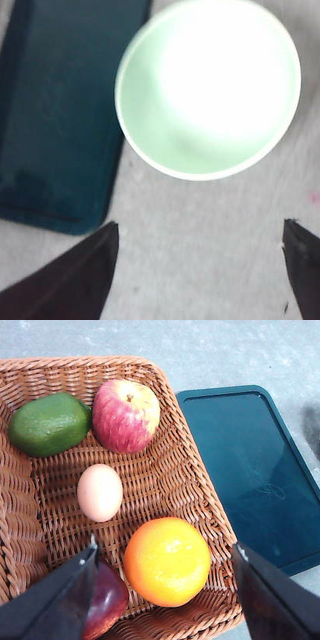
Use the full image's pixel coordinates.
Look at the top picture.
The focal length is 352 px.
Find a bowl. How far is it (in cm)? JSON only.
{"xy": [208, 87], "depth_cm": 31.2}
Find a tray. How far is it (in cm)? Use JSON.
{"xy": [61, 101], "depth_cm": 34.3}
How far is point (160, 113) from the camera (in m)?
0.314
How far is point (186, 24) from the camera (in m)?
0.293
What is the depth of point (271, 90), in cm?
29.4
